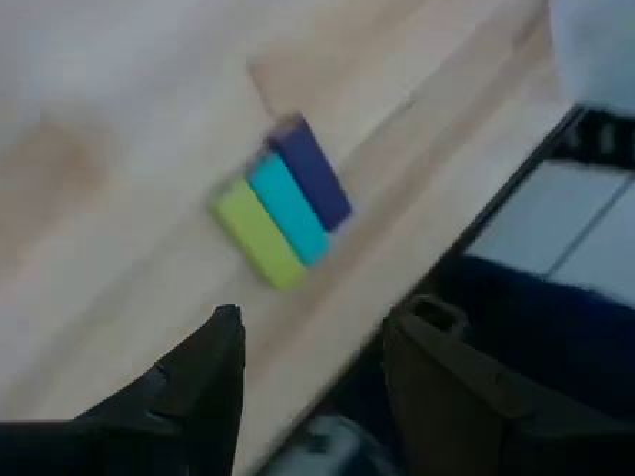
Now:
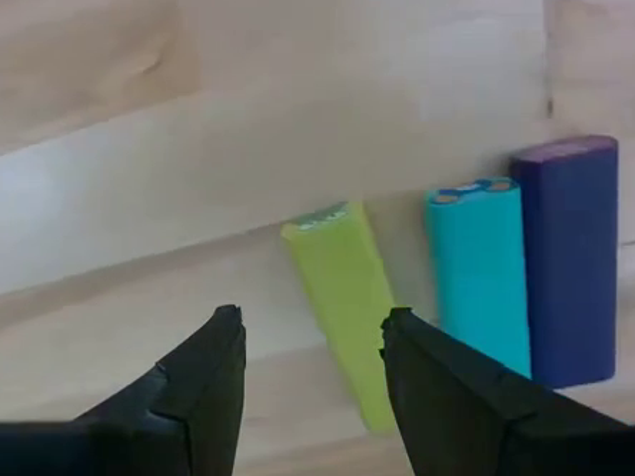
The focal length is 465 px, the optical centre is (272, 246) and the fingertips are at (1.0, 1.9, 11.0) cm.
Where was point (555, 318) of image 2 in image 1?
[320, 201]
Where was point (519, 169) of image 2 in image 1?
[273, 144]
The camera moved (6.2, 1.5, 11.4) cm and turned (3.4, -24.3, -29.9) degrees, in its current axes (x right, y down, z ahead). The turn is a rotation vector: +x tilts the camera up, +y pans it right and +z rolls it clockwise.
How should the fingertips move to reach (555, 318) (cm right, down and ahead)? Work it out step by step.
Same point in image 1: (320, 201)
Lens distortion: small, but there's too little parallax to triangulate reliably
Estimated depth ≈ 13.7 cm
Right of the camera = (x − centre x) × depth ÷ focal length = (555 − 272) × 13.7 ÷ 465 = 8.3 cm
Down from the camera = (y − centre y) × depth ÷ focal length = (318 − 246) × 13.7 ÷ 465 = 2.1 cm
From the fingertips = (right, down, depth) − fingertips = (8.3, 2.1, 13.7) − (1.0, 1.9, 11.0) = (7.3, 0.2, 2.7) cm
Between the fingers? no
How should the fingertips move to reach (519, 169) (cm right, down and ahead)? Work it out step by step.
Same point in image 1: (273, 144)
Lens distortion: small
Without the rotation = (273, 144) rotated by (-3.4, 24.3, 29.9) degrees = (524, 232)
Disparity in y = 232 − 169 = 63 px
Pixels from centre = 232 − 246 = -14 px
Depth = (focal length × move down − pixels from centre × move ahead) ÷ disparity = (465 × 1.5 − (-14) × 11.4) ÷ 63 = (697.5 − (-159.6)) ÷ 63 = 857.1 ÷ 63 = 13.6 cm
Right of the camera = (x − centre x) × depth ÷ focal length = (519 − 272) × 13.6 ÷ 465 = 7.2 cm
Down from the camera = (y − centre y) × depth ÷ focal length = (169 − 246) × 13.6 ÷ 465 = -2.3 cm
From the fingertips = (right, down, depth) − fingertips = (7.2, -2.3, 13.6) − (1.0, 1.9, 11.0) = (6.2, -4.2, 2.6) cm
Between the fingers? no
